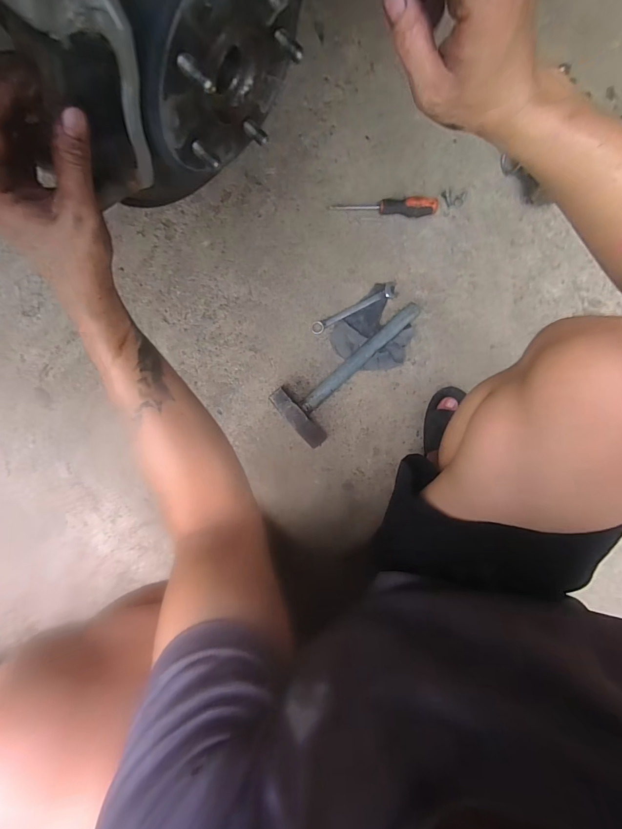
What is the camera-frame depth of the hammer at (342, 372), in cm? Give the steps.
Edge pixels: (290, 425), (420, 308)
True size across the line of sight ≈ 30.5 cm
Size in the image = sqrt((420 - 290)^2 + (425 - 308)^2) = 175 px
Focal length ≈ 360 px
Distance from the camera = focal length * true size / size in the image = 360 * 30.5 / 175 = 62.7 cm
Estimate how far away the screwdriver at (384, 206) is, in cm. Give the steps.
Edge pixels: (331, 207), (438, 207)
True size across the line of sight ≈ 19.1 cm
Size in the image = 438 - 331 = 107 px
Distance from the camera = focal length * true size / size in the image = 360 * 19.1 / 107 = 64.3 cm
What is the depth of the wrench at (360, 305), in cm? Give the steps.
Edge pixels: (311, 329), (395, 287)
True size across the line of sight ≈ 16.9 cm
Size in the image = sqrt((395 - 311)^2 + (329 - 287)^2) = 94 px
Distance from the camera = focal length * true size / size in the image = 360 * 16.9 / 94 = 64.7 cm
